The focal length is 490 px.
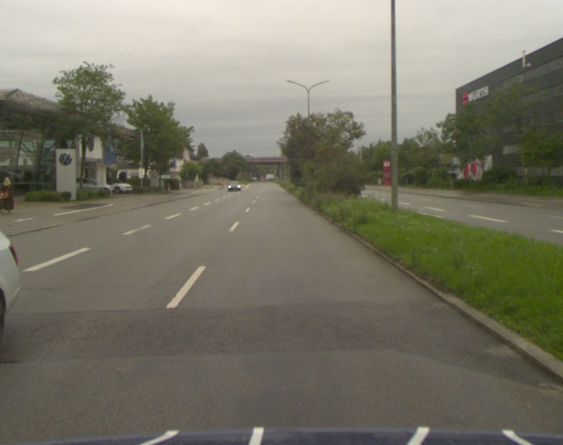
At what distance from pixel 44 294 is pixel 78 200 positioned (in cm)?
2950

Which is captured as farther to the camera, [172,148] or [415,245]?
[172,148]

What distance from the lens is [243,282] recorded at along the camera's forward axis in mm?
7963

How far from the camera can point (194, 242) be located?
1280cm

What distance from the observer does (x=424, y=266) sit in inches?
282

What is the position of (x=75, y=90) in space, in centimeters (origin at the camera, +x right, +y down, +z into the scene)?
(-1485, -949, 3353)

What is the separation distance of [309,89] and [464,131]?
16810 mm

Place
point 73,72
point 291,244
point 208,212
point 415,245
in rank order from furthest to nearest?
point 73,72 → point 208,212 → point 291,244 → point 415,245

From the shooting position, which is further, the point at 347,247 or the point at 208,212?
the point at 208,212

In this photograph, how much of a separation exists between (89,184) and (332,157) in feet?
78.5

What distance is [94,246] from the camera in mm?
12953

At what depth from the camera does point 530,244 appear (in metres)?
8.25

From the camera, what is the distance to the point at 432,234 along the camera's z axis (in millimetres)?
9054

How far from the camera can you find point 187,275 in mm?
8717

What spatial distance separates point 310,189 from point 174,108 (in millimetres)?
32160

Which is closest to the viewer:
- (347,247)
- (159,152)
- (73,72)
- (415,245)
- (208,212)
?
(415,245)

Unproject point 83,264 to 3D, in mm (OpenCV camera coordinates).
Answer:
(-4117, 847, 9979)

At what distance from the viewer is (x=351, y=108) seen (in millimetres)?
31049

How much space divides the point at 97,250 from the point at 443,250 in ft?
27.5

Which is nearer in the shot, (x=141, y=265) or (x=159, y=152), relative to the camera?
(x=141, y=265)

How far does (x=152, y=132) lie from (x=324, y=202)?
4083 centimetres

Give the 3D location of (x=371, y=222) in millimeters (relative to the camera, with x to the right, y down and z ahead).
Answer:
(2240, -24, 12568)

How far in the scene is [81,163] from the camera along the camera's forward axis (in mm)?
42630
